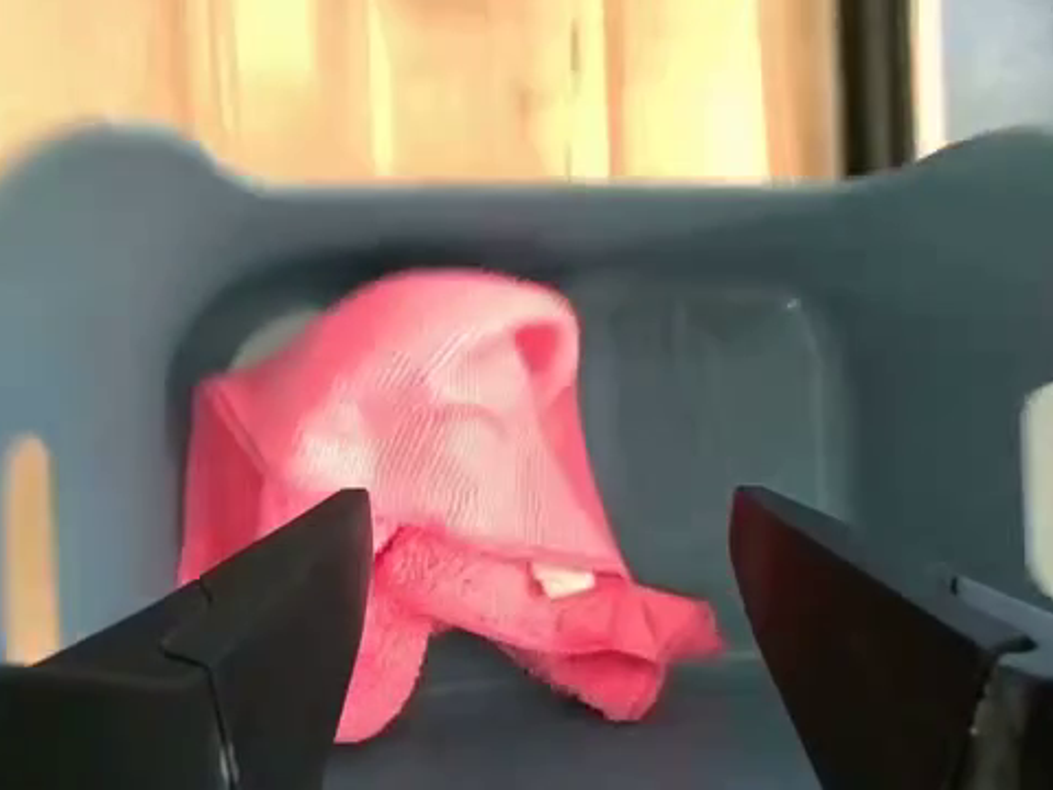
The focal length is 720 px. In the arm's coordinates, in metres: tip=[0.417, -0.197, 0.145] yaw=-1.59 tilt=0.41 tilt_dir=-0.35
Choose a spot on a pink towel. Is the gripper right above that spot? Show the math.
Pink towel: at (409, 404)
Where the gripper would land: (483, 469)
Offset right in the image ≈ -0.021 m
Offset up in the image ≈ 0.018 m
Image right, in the arm's axes = (cos(yaw), sin(yaw)) = (cos(-1.59), sin(-1.59)) = (-0.019, -1.000)
Image up, in the arm's axes = (-sin(yaw), cos(yaw)) = (1.000, -0.019)
Move = offset right × image right + offset up × image up = -0.021 × (-0.019, -1.000) + 0.018 × (1.000, -0.019) = (0.018, 0.021) m
Target = tip + move = (0.417, -0.197) + (0.018, 0.021) = (0.435, -0.176) m
Length of the move = √(0.018² + 0.021²) = 0.028 m
Lined up (within 0.02 m)? 0.028 ≥ 0.02, so no
